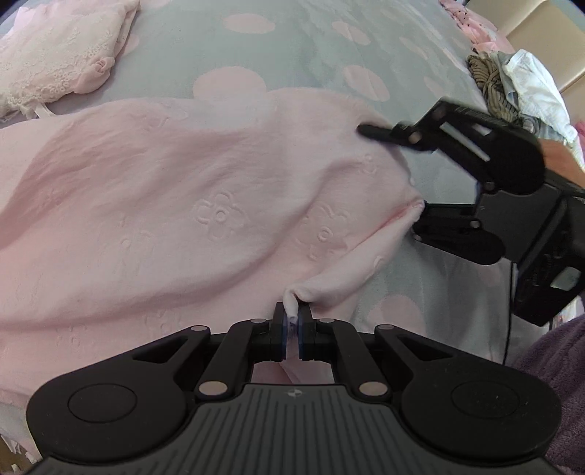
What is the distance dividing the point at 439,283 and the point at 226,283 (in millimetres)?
206

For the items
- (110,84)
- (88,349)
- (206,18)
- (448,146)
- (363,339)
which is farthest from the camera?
(206,18)

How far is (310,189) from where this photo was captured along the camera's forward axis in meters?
0.162

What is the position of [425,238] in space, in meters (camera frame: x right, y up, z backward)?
(0.119, 0.006, -0.229)

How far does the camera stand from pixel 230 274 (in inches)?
5.82

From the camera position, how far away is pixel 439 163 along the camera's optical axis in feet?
0.971

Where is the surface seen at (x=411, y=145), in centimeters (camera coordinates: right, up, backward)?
(8.9, 7.4, -18.4)

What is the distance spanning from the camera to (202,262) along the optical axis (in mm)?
143

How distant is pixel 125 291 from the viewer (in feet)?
0.431

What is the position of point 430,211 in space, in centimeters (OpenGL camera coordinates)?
(11.8, 2.9, -21.5)

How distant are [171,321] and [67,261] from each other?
0.253 ft

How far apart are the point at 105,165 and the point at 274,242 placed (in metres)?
0.114

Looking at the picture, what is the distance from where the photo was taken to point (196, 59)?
233mm

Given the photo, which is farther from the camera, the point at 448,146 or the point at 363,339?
the point at 448,146

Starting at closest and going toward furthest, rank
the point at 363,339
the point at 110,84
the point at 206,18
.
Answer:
the point at 363,339
the point at 110,84
the point at 206,18

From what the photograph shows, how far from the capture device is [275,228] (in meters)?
0.158

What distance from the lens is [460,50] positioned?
1.807 feet

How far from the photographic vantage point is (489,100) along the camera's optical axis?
17.14 inches

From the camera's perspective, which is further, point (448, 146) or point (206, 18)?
point (206, 18)

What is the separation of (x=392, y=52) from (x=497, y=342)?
48.1 cm

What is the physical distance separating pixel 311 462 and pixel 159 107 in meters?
0.186

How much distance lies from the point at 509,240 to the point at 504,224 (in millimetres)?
18

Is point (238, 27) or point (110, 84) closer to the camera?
point (110, 84)
